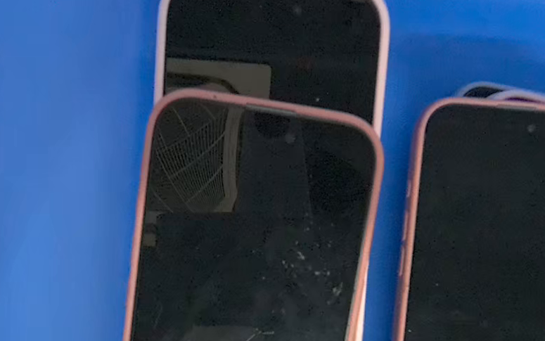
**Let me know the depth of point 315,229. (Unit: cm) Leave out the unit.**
14.9

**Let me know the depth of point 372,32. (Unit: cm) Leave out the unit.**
15.8

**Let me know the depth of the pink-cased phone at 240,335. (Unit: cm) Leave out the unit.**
14.8

